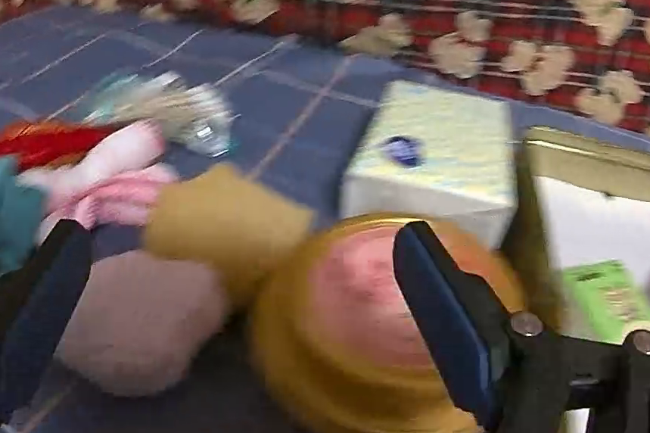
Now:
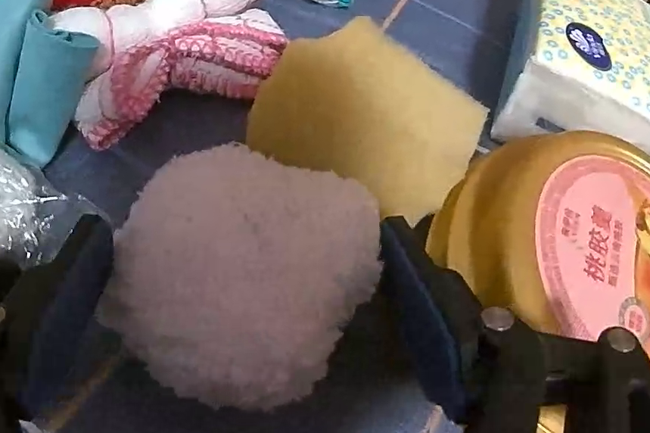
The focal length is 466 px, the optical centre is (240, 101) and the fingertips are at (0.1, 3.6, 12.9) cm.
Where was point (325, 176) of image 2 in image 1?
[188, 264]
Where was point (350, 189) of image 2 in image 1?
[200, 267]
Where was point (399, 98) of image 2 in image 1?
[243, 213]
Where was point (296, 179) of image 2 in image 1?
[169, 267]
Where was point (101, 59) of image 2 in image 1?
[51, 203]
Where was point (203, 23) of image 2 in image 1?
[117, 176]
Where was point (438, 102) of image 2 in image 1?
[272, 212]
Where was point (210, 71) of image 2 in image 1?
[125, 208]
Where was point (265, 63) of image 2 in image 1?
[161, 198]
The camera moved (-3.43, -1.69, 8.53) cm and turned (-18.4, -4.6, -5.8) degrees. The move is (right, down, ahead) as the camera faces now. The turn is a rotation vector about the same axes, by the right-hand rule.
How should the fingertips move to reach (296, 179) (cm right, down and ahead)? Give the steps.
Match in image 1: (169, 267)
Lens distortion: too large to triangulate
Estimated depth ≈ 11.5 cm
Right of the camera = (x − centre x) × depth ÷ focal length = (296 − 240) × 11.5 ÷ 466 = 1.4 cm
Down from the camera = (y − centre y) × depth ÷ focal length = (179 − 101) × 11.5 ÷ 466 = 1.9 cm
From the fingertips = (right, down, depth) − fingertips = (1.4, 1.9, 11.5) − (0.1, 3.6, 12.9) = (1.3, -1.7, -1.4) cm
If I closed now, would that point be between the fingertips? no
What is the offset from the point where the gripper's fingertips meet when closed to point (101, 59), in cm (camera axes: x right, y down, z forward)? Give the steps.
Match in image 1: (51, 203)
Lens distortion: too large to triangulate
Estimated depth ≈ 14.8 cm
Right of the camera ≈ -4.6 cm
Down from the camera ≈ -1.4 cm
From the fingertips = (right, down, depth) − fingertips = (-4.6, -1.4, 14.8) − (0.1, 3.6, 12.9) = (-4.7, -5.0, 1.9) cm
If I closed now, would that point be between the fingertips? no
